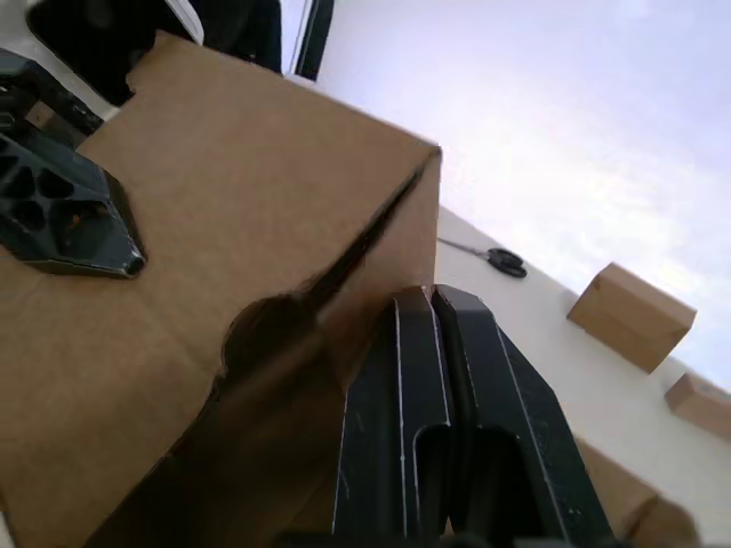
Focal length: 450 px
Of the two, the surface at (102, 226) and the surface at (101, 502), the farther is the surface at (102, 226).
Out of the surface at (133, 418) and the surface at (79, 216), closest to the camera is the surface at (133, 418).
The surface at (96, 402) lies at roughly 7.6 cm from the camera.
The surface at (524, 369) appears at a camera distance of 6.8 cm.
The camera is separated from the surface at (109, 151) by 11.6 cm.
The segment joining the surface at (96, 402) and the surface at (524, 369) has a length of 7.1 cm.
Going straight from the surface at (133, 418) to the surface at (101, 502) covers 1.3 cm.
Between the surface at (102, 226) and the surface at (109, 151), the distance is 3.4 cm.
